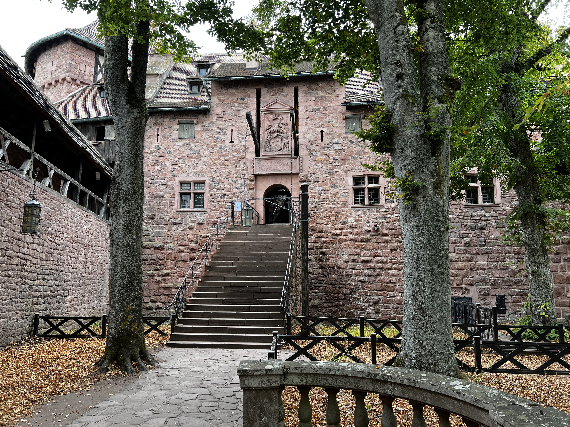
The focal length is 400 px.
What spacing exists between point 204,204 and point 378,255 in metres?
6.96

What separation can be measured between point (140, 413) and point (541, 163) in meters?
11.0

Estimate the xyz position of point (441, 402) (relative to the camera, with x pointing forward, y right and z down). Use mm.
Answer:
(2355, 929, 1122)

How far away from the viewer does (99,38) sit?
300 inches

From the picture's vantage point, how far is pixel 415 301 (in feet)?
14.9

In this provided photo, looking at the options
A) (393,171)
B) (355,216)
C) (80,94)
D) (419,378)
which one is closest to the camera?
(419,378)

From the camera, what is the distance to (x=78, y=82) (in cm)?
2080

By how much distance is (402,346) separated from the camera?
4.70 meters

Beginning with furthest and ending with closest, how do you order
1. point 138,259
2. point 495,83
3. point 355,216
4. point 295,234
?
point 355,216
point 295,234
point 495,83
point 138,259

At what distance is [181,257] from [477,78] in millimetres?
11585

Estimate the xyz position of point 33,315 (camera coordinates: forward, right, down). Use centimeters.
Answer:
(988, -625, 253)

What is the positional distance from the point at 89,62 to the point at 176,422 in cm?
2228

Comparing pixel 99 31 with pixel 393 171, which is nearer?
pixel 393 171

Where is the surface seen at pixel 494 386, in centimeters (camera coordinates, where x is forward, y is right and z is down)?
(566, 299, 246)

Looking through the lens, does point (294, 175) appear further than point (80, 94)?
No

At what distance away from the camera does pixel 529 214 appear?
32.2 ft

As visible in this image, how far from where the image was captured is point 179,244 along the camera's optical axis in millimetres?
15516

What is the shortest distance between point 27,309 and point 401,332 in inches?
343

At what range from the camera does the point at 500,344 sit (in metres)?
6.28

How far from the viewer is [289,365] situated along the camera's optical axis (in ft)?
9.32

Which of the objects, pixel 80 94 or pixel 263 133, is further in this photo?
pixel 80 94

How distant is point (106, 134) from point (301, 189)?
949 cm

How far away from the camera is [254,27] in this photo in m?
8.76
